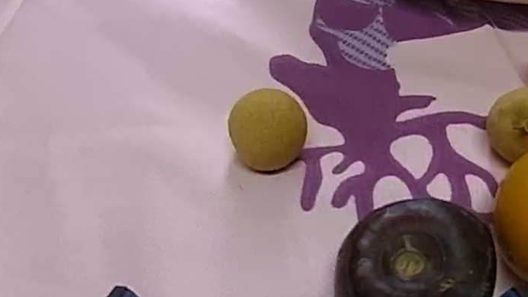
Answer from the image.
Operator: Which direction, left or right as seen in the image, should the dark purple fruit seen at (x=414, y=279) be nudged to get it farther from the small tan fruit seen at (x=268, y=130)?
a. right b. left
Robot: a
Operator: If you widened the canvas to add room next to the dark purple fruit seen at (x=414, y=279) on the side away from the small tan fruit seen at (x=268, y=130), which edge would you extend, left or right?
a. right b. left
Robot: a
